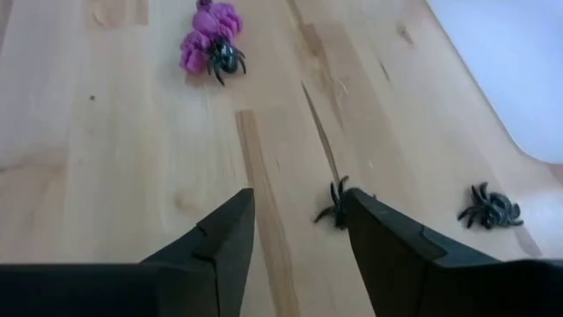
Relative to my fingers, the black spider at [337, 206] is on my right.
